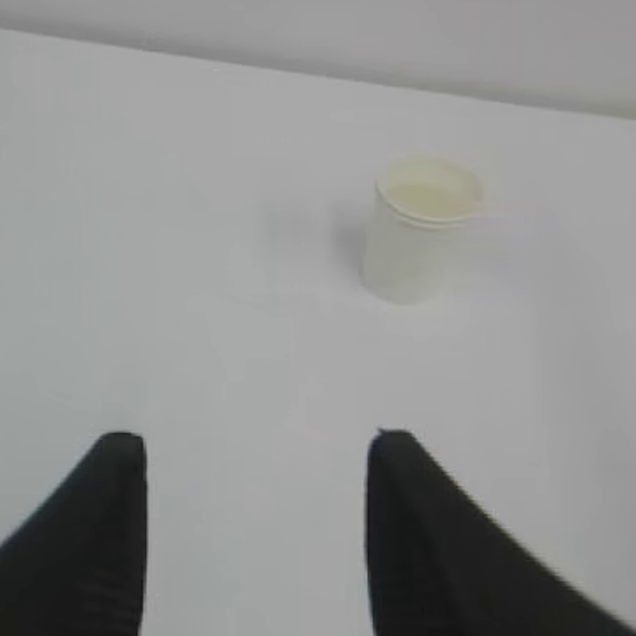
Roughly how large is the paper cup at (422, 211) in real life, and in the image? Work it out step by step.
True span: about 9.9 cm
Edge pixels: (393, 300), (439, 161)
Span in the image = sqrt((439 - 393)^2 + (300 - 161)^2) = 146 px
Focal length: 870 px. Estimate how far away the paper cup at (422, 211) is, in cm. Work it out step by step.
Depth = focal length * true span / span in the image = 870 * 9.9 / 146 = 59.0 cm
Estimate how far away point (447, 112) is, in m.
0.791
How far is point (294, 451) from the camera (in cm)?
49.6
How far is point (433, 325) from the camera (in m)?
0.585
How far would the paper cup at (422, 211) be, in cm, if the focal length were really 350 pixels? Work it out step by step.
Depth = focal length * true span / span in the image = 350 * 9.9 / 146 = 23.7 cm
